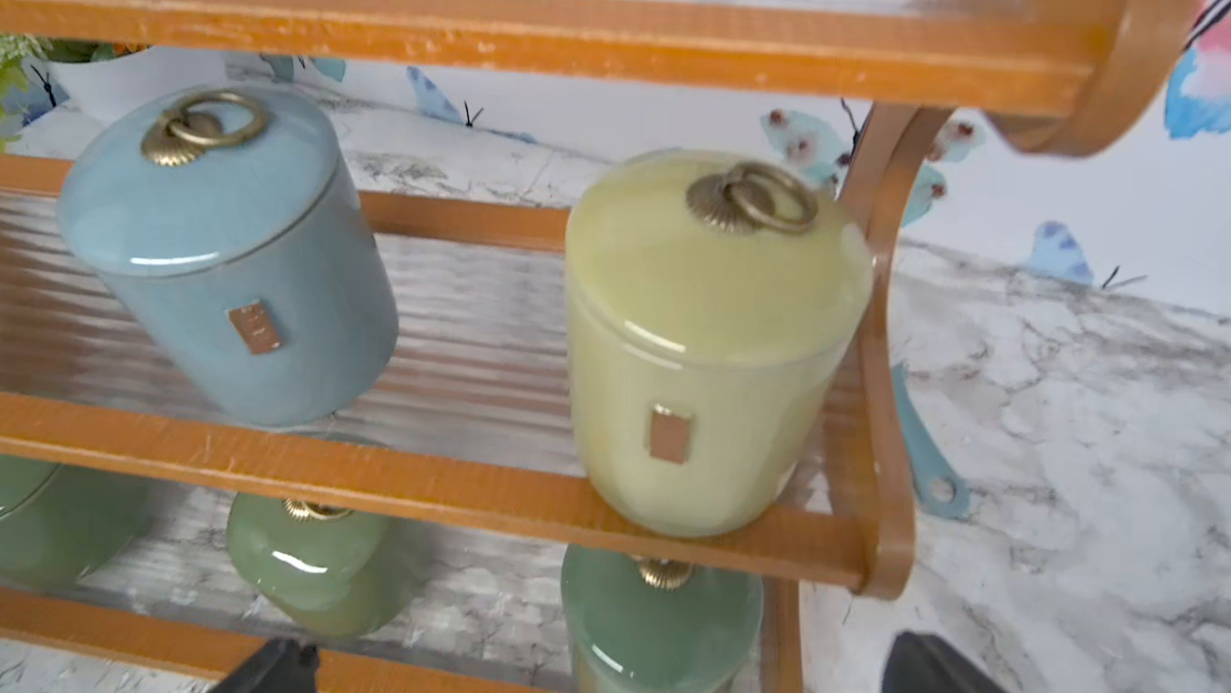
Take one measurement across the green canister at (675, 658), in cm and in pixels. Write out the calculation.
Real size ~ 6.2 cm
Edges: (570, 642), (739, 668)
Size in the image = sqrt((739 - 570)**2 + (668 - 642)**2) = 171 px
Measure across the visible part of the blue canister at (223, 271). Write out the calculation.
Real size ~ 7.6 cm
Edges: (153, 337), (342, 160)
Size in the image = sqrt((342 - 153)**2 + (337 - 160)**2) = 259 px
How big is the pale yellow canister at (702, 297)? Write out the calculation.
Real size ~ 10.4 cm
Edges: (609, 503), (763, 163)
Size in the image = sqrt((763 - 609)**2 + (503 - 163)**2) = 373 px
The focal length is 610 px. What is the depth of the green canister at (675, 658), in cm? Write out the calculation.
Distance = focal length * real size / size in the image = 610 * 6.2 / 171 = 22.1 cm
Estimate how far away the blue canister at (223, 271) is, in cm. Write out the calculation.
Distance = focal length * real size / size in the image = 610 * 7.6 / 259 = 17.9 cm
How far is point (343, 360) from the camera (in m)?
0.214
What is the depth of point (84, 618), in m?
0.313
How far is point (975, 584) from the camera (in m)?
0.342
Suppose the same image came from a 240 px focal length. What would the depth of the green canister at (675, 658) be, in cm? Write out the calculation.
Distance = focal length * real size / size in the image = 240 * 6.2 / 171 = 8.7 cm
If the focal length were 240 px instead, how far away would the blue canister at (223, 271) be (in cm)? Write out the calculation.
Distance = focal length * real size / size in the image = 240 * 7.6 / 259 = 7.0 cm
